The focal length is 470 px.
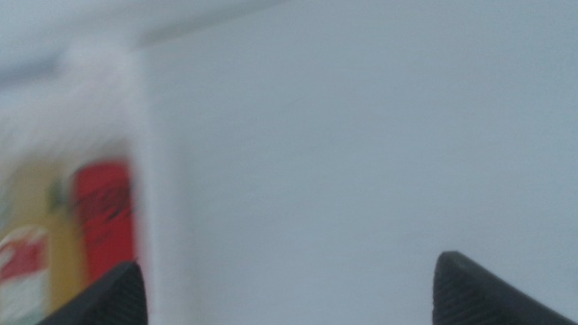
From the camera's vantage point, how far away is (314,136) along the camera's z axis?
457mm

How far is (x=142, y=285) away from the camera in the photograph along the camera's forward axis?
0.378ft

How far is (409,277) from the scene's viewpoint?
1.346ft

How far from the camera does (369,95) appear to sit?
465 millimetres

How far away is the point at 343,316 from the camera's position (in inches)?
15.95

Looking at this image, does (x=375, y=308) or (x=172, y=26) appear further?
(x=172, y=26)

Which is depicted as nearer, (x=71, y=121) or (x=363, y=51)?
(x=71, y=121)

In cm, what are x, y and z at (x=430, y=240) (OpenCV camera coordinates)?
(12.3, 6.8, 41.8)

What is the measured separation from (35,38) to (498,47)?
1.483ft

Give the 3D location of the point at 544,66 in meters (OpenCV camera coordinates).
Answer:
(0.240, -0.091, 0.457)

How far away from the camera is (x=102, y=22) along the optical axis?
1.553 ft

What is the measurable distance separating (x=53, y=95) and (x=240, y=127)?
0.169 metres

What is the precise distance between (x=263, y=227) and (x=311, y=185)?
0.059 m

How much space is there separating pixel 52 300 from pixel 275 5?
1.162ft

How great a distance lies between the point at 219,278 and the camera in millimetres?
421

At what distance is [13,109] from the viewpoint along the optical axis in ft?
1.239
